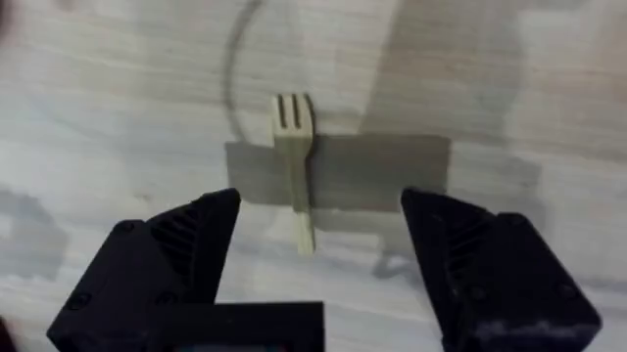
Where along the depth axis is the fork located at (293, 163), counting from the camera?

22.1 cm

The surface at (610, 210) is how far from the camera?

20.8 cm

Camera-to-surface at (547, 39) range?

17.5 cm

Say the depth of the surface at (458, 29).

18.0 cm

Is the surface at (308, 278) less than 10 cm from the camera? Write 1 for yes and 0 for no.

0

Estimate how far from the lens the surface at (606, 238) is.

21.6 cm

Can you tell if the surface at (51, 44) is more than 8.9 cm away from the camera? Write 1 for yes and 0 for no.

1

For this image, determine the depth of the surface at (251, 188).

24.1 cm

